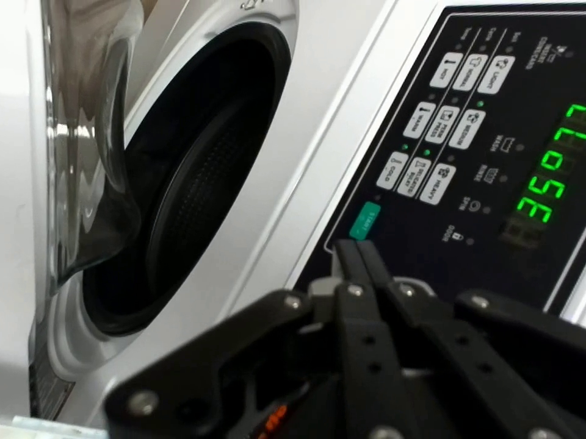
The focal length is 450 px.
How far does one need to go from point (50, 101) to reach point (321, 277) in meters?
0.216

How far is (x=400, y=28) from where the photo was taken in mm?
331

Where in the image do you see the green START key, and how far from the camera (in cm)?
(365, 220), 27.8 cm

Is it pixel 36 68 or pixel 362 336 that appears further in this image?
pixel 36 68

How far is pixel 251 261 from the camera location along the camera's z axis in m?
0.328

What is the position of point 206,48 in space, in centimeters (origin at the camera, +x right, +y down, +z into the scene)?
(-12.5, -24.5, 63.7)

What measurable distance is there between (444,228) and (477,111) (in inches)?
2.88

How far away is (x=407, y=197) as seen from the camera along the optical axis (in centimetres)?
26.8

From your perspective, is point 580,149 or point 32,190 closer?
point 580,149

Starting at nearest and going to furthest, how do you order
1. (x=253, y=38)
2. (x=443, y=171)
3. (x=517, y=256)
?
(x=517, y=256) → (x=443, y=171) → (x=253, y=38)

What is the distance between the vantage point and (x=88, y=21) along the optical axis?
38.5 centimetres

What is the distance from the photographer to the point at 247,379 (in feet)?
0.343

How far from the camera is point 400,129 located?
11.50 inches

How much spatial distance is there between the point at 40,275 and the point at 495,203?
1.003 ft

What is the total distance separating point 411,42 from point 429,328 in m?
0.267

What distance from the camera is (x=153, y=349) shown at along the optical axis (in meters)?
0.360

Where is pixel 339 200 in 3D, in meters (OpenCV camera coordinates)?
(0.031, -0.013, 0.298)

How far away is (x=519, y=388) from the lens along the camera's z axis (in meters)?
0.082
